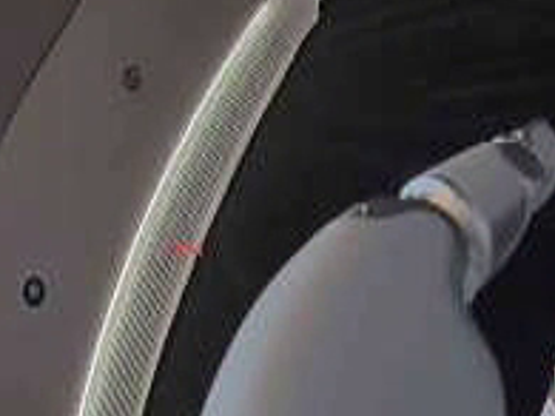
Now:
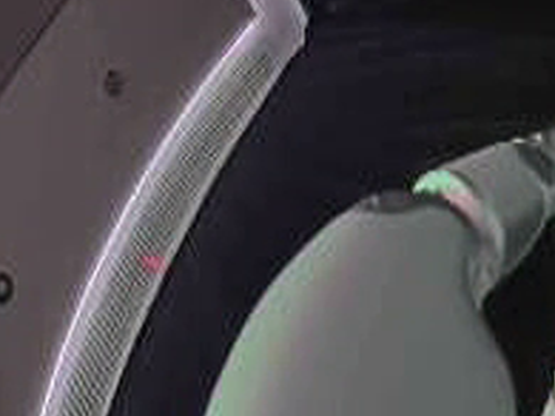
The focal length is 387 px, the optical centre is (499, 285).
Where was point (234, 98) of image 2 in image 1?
[252, 80]
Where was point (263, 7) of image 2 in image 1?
out of view
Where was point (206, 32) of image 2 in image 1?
[219, 19]
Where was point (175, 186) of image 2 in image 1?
[198, 173]
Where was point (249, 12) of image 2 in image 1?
out of view
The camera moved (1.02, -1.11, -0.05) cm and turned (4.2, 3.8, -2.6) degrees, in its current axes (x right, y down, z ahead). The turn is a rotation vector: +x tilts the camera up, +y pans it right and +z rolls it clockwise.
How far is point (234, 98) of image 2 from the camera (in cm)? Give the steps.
Match in image 1: (252, 80)
Lens distortion: too large to triangulate
Depth by eye ≈ 109.7 cm
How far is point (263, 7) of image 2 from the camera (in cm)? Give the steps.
Match in image 1: out of view, so can't triangulate
Depth by eye ≈ 126.3 cm
